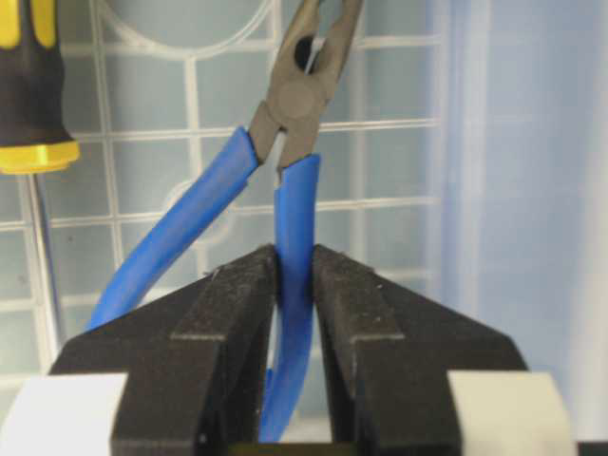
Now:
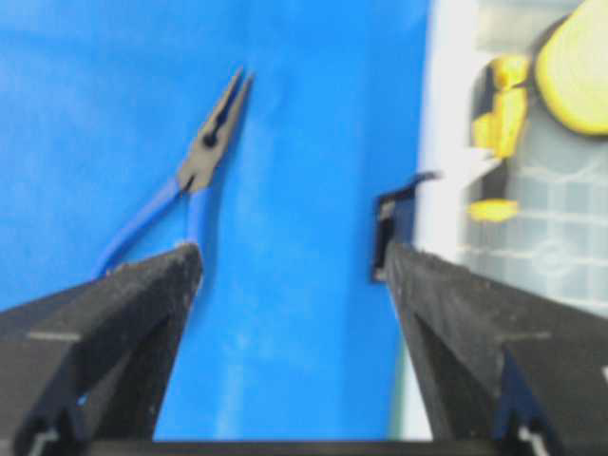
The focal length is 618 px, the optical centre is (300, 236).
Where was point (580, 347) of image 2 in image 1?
on the gripper
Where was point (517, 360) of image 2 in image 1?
on the gripper
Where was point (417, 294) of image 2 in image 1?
on the gripper
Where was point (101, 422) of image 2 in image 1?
on the gripper
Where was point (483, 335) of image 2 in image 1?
on the gripper
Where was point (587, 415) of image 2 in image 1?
on the gripper
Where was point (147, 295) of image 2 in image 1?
on the gripper
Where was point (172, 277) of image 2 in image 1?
on the gripper
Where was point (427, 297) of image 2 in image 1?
on the gripper
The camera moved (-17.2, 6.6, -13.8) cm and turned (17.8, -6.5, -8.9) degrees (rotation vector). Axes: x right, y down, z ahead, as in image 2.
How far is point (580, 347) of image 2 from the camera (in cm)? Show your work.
In image 1: it moves with the camera, so can't triangulate
Estimated depth ≈ 8.5 cm
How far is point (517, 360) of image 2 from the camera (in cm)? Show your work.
In image 1: it moves with the camera, so can't triangulate
Estimated depth ≈ 8.5 cm
